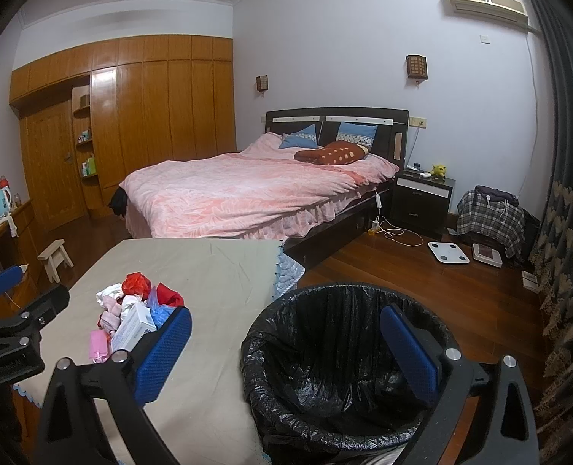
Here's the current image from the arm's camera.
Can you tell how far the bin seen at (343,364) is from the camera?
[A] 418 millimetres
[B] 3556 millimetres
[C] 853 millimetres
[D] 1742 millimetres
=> A
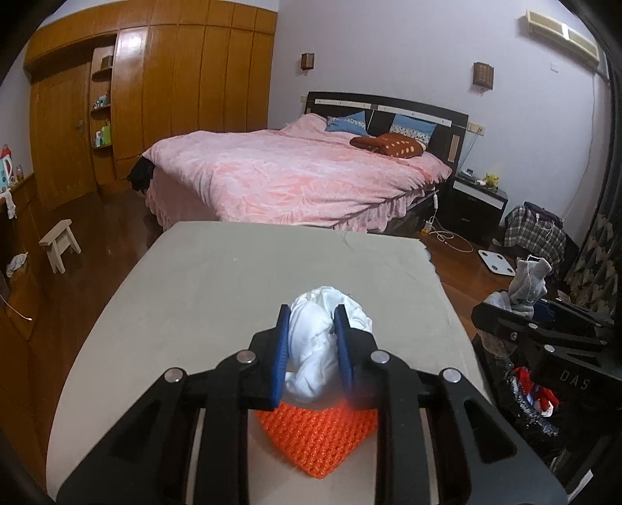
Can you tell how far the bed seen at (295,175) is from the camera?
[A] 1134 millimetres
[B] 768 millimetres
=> B
